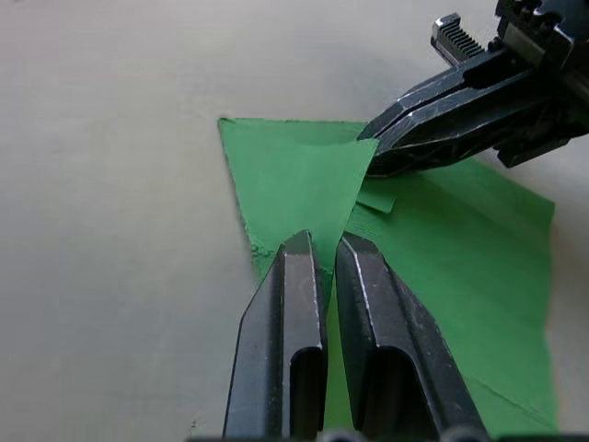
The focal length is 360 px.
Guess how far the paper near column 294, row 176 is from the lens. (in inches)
4.9 in
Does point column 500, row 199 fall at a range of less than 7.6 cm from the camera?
no
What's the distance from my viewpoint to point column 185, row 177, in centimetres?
12.0 cm
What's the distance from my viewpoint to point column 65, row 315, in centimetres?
9.0 cm
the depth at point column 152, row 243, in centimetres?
10.5 cm
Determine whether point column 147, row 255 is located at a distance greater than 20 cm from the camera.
no
